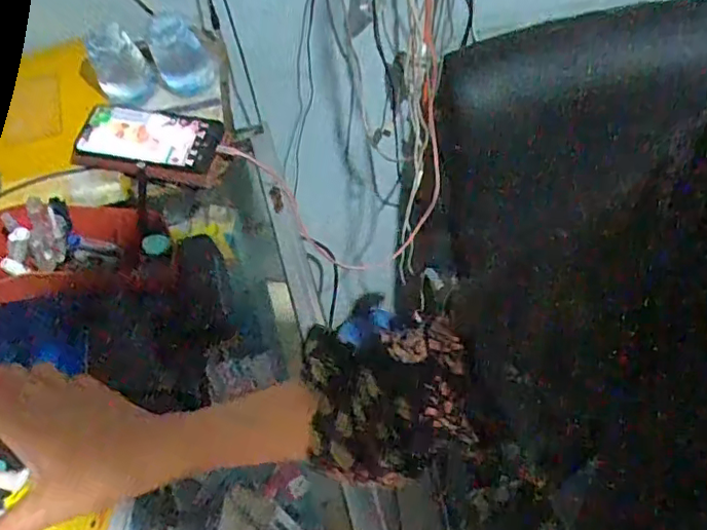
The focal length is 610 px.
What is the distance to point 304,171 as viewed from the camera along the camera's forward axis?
3.553 ft

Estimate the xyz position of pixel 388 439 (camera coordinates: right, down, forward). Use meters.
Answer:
(0.023, 0.111, 0.389)

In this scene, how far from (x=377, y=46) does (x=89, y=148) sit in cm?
39.1

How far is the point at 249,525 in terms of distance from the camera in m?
0.51

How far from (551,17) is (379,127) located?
0.28 m

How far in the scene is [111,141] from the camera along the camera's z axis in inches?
27.43

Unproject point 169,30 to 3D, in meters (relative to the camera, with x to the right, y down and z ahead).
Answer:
(-0.207, -0.264, 0.689)

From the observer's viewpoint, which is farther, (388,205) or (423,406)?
(388,205)

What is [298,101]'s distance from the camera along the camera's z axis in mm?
930

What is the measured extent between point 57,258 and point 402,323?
0.94 metres

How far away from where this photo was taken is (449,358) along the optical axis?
39.5 centimetres

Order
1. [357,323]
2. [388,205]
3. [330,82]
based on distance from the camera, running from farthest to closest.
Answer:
1. [357,323]
2. [388,205]
3. [330,82]

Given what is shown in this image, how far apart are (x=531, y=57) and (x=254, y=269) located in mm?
504

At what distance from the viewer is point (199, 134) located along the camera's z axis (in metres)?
0.70

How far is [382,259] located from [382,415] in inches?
35.46

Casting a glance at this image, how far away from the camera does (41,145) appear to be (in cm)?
72.6

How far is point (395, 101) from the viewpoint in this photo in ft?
2.96

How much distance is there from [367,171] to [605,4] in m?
0.43

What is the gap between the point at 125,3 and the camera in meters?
0.77

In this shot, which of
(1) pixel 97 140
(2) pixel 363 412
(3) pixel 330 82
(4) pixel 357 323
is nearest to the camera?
(2) pixel 363 412

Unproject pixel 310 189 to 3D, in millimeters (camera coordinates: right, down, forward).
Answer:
(-78, -138, 1121)

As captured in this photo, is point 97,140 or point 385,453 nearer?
point 385,453

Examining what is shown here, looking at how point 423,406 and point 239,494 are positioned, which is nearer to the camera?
point 423,406
